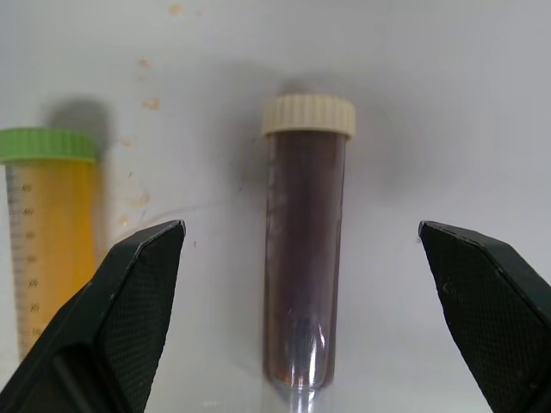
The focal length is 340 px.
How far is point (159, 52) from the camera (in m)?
0.14
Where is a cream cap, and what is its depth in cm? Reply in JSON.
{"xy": [308, 114], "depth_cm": 11.6}
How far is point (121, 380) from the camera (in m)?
0.06
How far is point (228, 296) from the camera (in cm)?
14.2
